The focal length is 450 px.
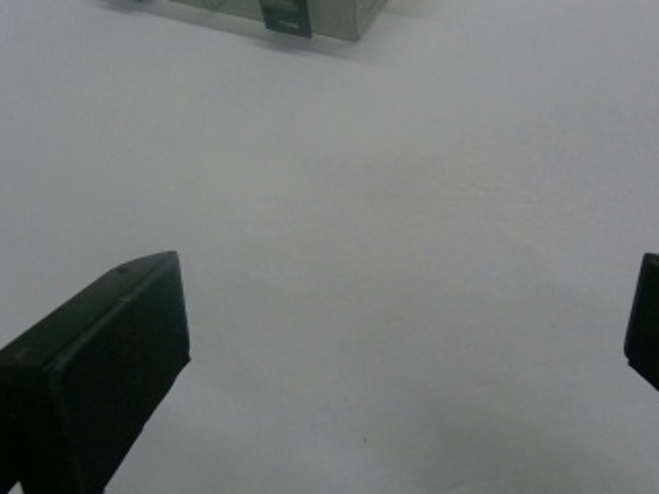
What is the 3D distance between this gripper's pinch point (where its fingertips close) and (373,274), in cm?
5.8

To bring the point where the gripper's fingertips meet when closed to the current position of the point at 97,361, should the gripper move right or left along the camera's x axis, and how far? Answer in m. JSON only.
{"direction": "left", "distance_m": 0.050}

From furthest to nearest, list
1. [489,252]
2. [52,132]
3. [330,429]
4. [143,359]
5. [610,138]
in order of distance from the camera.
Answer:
[52,132] > [610,138] > [489,252] > [330,429] > [143,359]

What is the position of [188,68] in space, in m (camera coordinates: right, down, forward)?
(-0.075, -0.096, 0.246)

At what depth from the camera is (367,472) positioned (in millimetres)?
135

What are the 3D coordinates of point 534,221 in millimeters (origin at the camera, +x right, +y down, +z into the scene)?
(82, -10, 173)

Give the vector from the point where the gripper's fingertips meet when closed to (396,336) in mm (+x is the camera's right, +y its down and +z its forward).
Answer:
(7, 23, 44)

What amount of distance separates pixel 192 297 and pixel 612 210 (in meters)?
0.169

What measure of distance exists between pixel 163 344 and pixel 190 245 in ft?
0.353

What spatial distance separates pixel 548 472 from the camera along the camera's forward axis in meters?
0.129

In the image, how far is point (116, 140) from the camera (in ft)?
0.734

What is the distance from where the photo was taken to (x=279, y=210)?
0.190m

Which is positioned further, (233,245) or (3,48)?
(3,48)

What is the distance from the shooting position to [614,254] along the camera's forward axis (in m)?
0.162

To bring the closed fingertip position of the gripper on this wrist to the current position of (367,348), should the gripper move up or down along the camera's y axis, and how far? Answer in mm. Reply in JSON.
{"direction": "down", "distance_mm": 27}

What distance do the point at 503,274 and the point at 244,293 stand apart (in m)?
0.098

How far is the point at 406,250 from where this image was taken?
173 millimetres

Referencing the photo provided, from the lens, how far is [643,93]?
20.1 centimetres

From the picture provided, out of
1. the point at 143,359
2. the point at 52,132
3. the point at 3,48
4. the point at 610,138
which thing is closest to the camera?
the point at 143,359

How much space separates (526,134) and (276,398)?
0.154 meters

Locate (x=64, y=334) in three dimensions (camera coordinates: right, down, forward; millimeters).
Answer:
(-36, 12, 63)

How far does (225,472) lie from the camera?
141 millimetres

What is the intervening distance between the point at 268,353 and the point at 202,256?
50mm

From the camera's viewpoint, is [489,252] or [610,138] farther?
[610,138]

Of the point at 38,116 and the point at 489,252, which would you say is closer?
the point at 489,252

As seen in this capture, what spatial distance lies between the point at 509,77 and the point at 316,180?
11.2 centimetres

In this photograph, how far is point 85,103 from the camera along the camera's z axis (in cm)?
24.1
